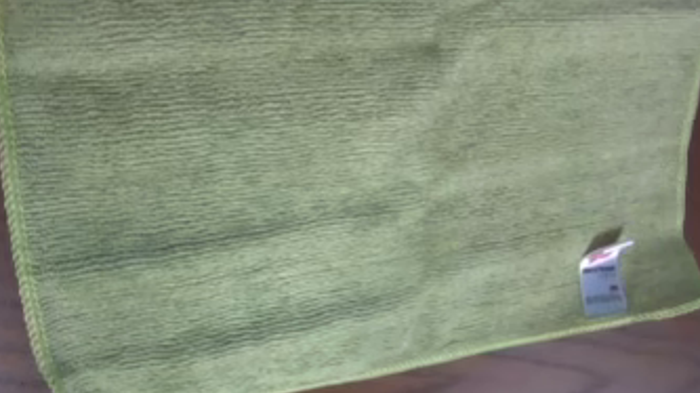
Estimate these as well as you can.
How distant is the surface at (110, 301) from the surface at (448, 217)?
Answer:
14.1 centimeters
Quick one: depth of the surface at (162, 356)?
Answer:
23.2 centimeters
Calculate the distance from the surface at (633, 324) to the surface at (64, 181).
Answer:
30.1 centimeters
